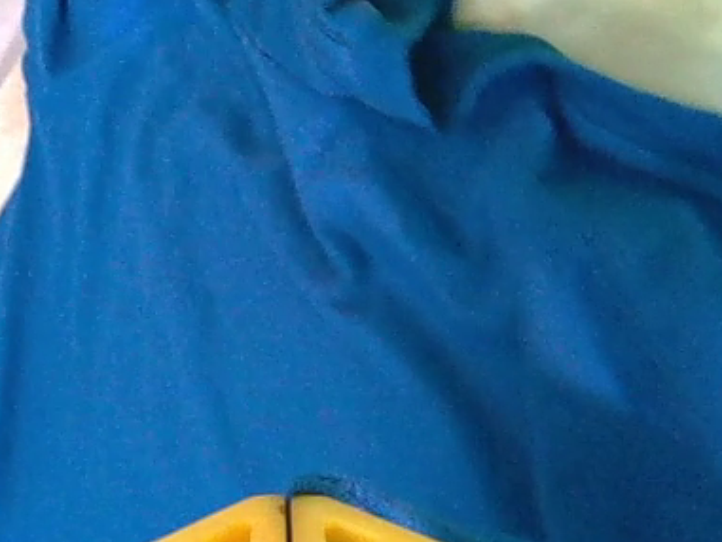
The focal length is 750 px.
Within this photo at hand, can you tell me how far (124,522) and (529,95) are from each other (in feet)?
0.82

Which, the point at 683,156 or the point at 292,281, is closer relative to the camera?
the point at 683,156

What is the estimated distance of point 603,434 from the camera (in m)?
0.20

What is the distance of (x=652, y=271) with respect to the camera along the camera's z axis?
191 millimetres

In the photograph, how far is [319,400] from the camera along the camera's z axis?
26.6 centimetres

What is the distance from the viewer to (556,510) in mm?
209

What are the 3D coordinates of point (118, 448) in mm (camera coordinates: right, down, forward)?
(-112, 82, 335)

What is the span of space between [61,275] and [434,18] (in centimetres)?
23.6

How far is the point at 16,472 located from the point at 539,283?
1.010 feet

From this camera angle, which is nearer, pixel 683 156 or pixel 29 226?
pixel 683 156

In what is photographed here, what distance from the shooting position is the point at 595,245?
20.1 cm

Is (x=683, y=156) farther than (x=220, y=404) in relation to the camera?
No

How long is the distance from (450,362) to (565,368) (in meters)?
0.04

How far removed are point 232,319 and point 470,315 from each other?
0.11 meters

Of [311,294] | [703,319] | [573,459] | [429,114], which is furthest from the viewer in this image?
[311,294]

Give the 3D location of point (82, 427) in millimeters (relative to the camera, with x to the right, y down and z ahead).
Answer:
(-136, 77, 353)

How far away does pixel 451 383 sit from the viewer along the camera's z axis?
0.767 ft

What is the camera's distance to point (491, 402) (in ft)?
0.74

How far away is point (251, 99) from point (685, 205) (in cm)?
16.6

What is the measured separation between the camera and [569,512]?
8.15 inches

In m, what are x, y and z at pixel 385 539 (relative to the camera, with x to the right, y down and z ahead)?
(0.002, 0.028, 0.079)

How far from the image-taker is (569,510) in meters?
0.21

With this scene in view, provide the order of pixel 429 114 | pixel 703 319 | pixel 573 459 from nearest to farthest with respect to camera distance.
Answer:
1. pixel 703 319
2. pixel 573 459
3. pixel 429 114
